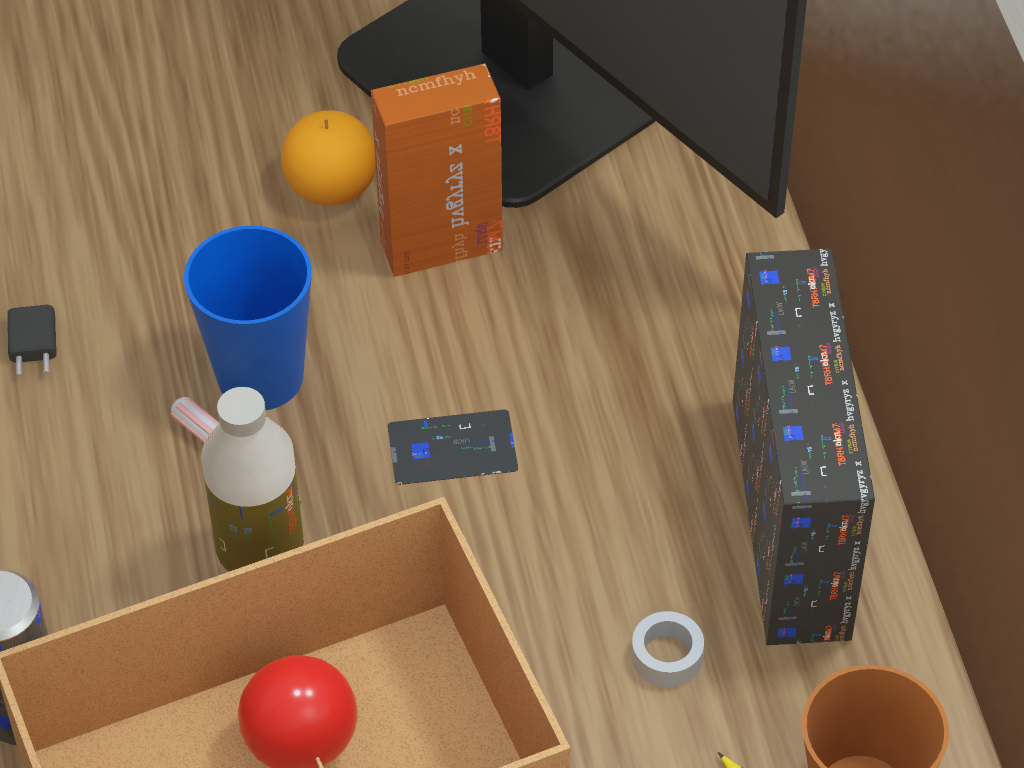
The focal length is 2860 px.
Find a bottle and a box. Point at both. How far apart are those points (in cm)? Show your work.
Bottle: at (250, 483), depth: about 183.0 cm
Box: at (801, 447), depth: about 179.3 cm
Difference in the image plane: about 34.9 cm
Depth difference = 183.0 - 179.3 = 3.7 cm
Total distance = sqrt(difference in the image plane^2 + depth difference^2) = sqrt(34.9^2 + 3.7^2) = 35.1 cm
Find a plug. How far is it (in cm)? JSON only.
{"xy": [31, 335], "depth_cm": 204.1}
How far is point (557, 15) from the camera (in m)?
2.070
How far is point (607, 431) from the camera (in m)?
2.006
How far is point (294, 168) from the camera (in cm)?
209.4
